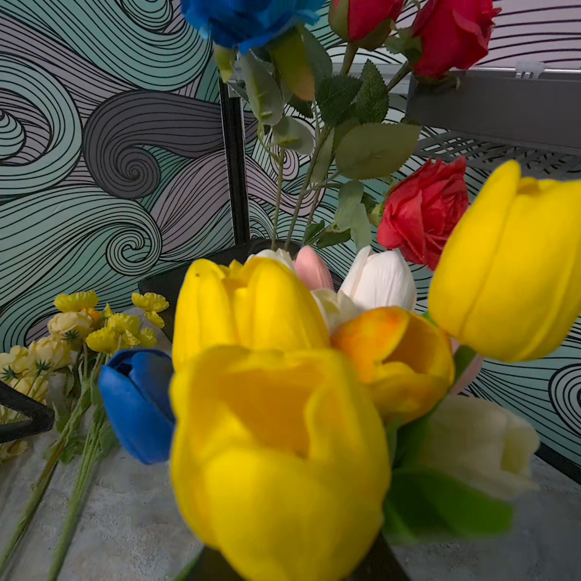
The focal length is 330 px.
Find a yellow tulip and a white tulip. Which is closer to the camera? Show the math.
Yellow tulip: at (530, 240), depth: about 7.3 cm
White tulip: at (378, 283), depth: about 13.6 cm
Compare the depths: 7.3 < 13.6
Closer to the camera: yellow tulip
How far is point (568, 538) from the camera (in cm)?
35.3
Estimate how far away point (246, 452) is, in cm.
5.4
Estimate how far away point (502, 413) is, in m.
0.097
